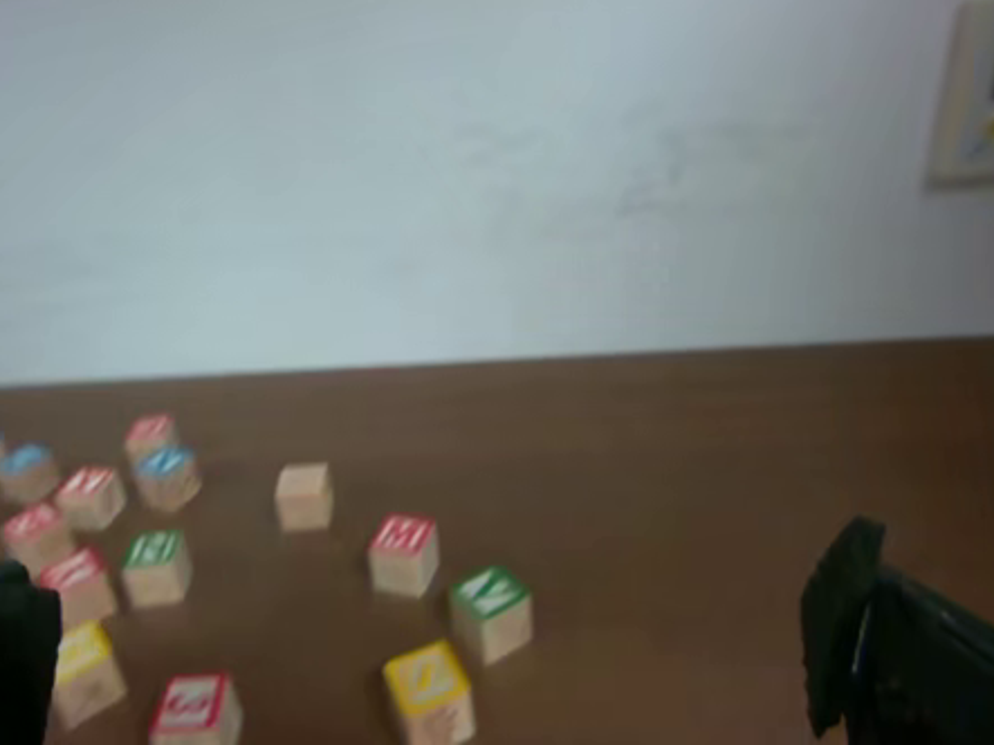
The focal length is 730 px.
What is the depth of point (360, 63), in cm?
57.0
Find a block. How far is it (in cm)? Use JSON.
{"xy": [427, 681], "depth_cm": 32.5}
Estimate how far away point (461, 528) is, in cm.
46.4
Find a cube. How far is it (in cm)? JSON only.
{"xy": [198, 714], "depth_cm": 32.4}
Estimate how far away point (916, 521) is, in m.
0.421
